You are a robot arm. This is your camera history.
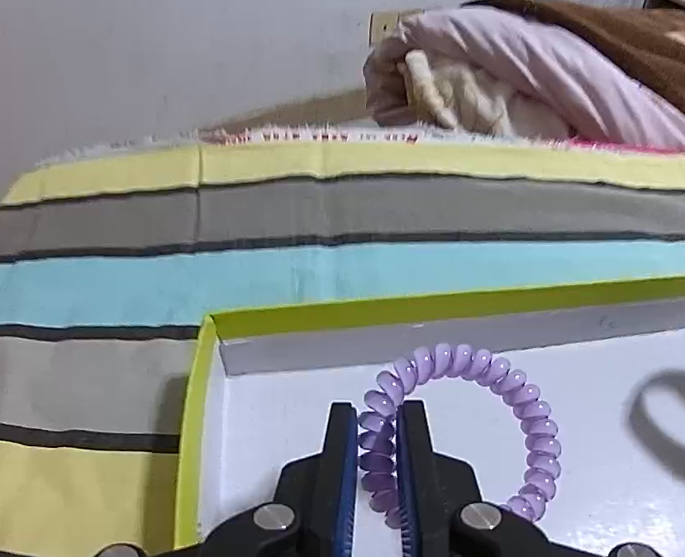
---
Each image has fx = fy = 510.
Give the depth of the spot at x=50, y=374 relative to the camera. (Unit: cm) 18.4 centimeters.
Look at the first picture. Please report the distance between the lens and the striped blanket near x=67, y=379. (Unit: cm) 18.3 centimeters.
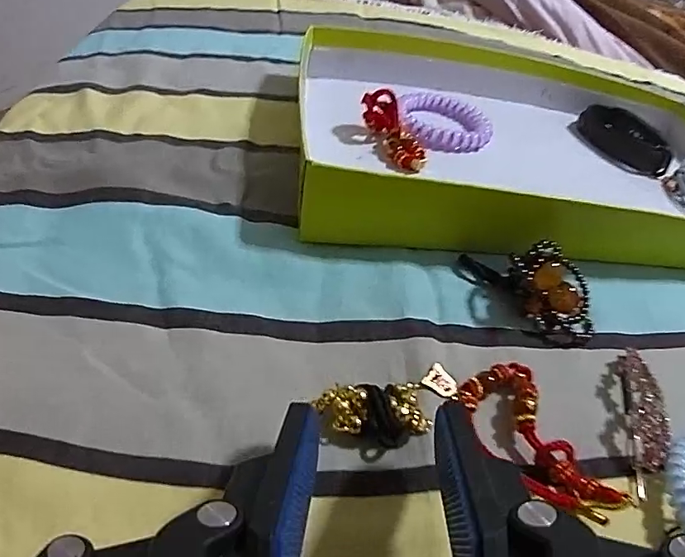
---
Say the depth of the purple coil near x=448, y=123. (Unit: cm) 26.3 centimeters.
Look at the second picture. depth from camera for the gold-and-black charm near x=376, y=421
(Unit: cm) 13.5 centimeters.
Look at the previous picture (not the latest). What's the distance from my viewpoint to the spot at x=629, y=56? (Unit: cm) 48.4 centimeters.
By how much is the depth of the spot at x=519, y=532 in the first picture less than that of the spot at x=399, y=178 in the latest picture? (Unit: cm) 9.8 centimeters.
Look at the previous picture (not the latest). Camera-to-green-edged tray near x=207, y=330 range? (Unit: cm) 16.4 centimeters.
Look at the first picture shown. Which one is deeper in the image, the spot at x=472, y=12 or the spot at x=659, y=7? The spot at x=659, y=7.
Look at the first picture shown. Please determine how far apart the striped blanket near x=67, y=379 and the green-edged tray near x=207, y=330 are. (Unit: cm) 7.4 centimeters.
